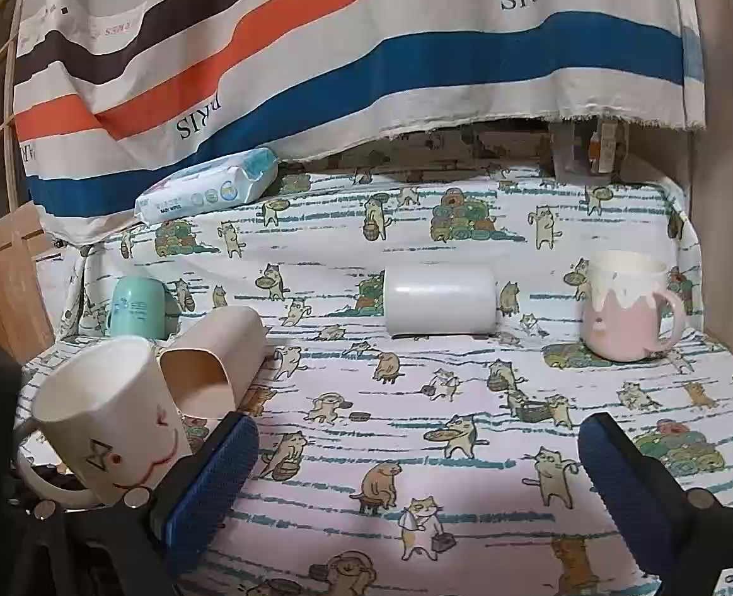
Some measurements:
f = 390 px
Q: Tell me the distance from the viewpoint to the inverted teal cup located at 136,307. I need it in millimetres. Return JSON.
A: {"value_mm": 472}
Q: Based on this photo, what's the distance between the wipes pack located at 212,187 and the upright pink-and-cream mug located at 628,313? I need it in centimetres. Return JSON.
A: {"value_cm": 49.5}
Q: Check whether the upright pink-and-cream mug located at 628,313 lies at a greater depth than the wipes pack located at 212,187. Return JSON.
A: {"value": false}
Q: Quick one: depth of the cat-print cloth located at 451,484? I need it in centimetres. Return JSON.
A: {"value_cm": 21.3}
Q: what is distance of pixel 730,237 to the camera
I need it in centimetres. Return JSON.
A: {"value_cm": 27.4}
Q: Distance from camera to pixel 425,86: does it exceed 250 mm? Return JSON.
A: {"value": true}
